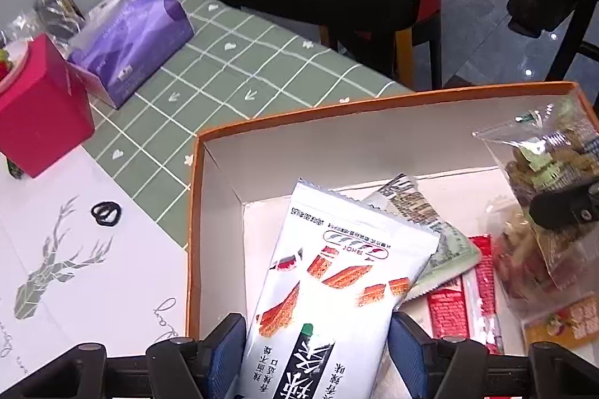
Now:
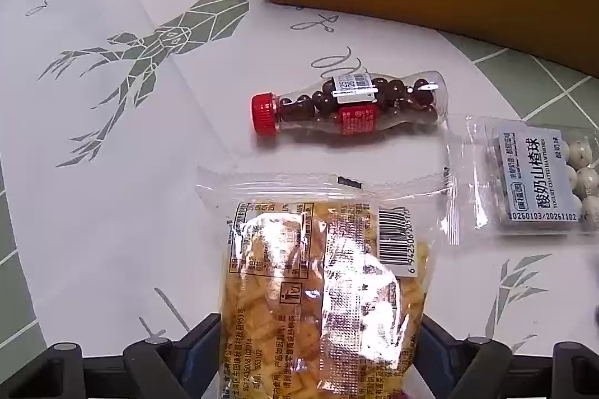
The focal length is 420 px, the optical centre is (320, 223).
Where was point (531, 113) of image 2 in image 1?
out of view
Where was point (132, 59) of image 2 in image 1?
out of view
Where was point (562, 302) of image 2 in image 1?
out of view
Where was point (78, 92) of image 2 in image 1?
out of view
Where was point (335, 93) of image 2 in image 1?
out of view
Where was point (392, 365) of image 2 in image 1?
out of view
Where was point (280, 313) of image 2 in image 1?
out of view
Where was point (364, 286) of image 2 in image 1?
out of view
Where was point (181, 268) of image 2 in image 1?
out of view
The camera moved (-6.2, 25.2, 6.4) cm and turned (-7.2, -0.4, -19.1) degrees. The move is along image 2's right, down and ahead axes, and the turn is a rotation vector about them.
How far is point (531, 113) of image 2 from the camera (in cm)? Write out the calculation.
Same point in image 1: out of view, so can't triangulate
Depth: about 22.0 cm
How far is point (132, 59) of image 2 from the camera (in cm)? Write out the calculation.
Same point in image 1: out of view, so can't triangulate
Depth: about 24.0 cm
